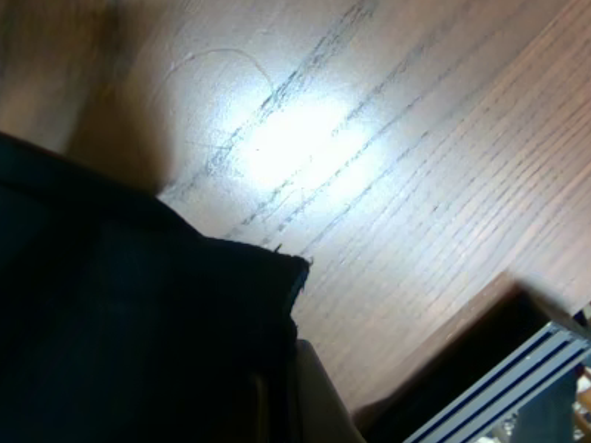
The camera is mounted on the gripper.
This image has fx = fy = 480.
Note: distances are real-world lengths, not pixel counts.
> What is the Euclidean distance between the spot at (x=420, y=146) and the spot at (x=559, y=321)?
14.0 cm.
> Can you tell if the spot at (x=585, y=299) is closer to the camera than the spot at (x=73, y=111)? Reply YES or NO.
NO.
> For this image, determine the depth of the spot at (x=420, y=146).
16.1 cm.
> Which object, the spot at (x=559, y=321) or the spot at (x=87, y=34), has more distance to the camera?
The spot at (x=559, y=321).
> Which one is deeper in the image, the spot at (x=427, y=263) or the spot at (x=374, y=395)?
The spot at (x=374, y=395).
